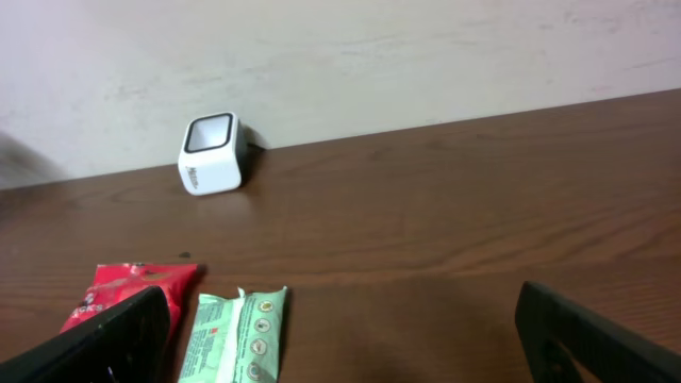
Prompt: Depth of the surface at x=529, y=278 from the viewer? No need to be exact. Tell me briefly.
Response: About 29 centimetres.

Prompt: Need to know how much deeper the surface at x=277, y=85 is than the surface at x=267, y=350. No need to be exact. Tell me briefly.
Response: By about 31 centimetres.

Prompt: Could you tell me how far apart the surface at x=358, y=260 and the surface at x=267, y=350 really are? No need to be exact. Tell me briefly.
Response: Somewhere around 13 centimetres.

